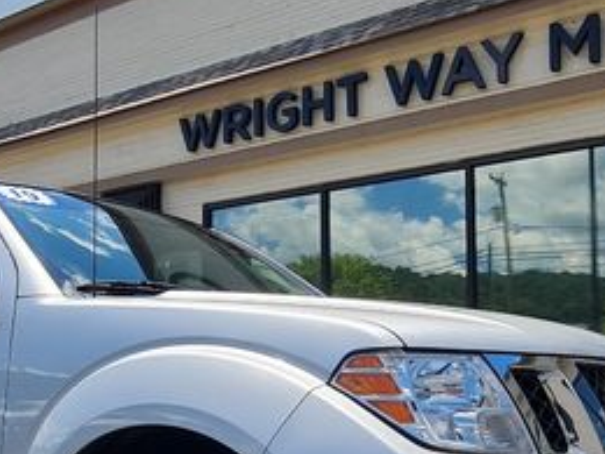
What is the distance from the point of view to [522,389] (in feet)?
8.57

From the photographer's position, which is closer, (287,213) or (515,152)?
(515,152)

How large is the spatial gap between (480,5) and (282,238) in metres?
3.29

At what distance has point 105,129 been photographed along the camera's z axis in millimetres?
12876

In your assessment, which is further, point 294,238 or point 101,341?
point 294,238

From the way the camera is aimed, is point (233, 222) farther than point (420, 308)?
Yes

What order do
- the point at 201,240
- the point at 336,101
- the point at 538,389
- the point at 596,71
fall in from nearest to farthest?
the point at 538,389, the point at 201,240, the point at 596,71, the point at 336,101

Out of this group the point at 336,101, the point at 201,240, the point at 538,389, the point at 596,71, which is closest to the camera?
the point at 538,389

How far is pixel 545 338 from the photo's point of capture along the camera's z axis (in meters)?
2.91

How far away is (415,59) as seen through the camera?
390 inches

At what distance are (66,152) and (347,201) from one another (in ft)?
15.7

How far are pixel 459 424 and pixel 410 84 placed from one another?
7.72 m

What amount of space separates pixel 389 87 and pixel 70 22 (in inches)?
235

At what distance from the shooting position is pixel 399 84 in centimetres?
999

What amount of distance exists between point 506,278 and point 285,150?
2.80m

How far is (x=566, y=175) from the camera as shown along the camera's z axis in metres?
9.18

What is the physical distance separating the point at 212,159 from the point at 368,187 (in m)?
2.05

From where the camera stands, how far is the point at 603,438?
9.19 ft

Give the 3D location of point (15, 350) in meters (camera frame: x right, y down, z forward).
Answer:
(-0.90, 0.38, 3.09)

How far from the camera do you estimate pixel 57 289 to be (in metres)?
3.17

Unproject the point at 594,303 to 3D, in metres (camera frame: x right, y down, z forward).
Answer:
(2.53, 0.68, 9.01)

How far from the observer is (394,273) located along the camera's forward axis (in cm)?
1031

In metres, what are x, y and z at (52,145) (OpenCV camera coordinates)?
(-3.42, -1.11, 13.75)
